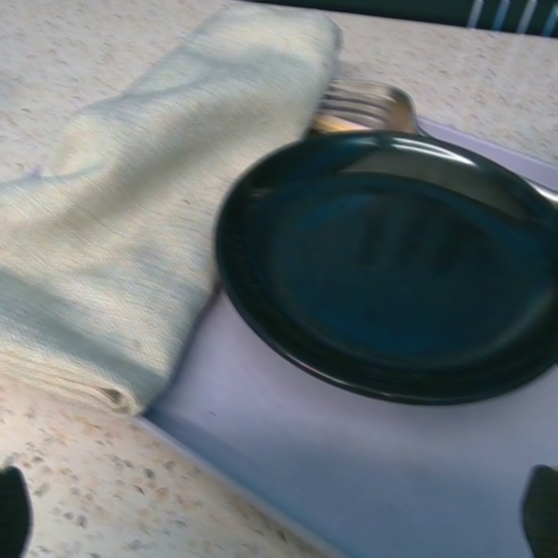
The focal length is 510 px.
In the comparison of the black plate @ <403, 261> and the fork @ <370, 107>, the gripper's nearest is the black plate.
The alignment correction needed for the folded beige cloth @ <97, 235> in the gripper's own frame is 7 centimetres to the left and 1 centimetre up.
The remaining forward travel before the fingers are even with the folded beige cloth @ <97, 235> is 13 centimetres.
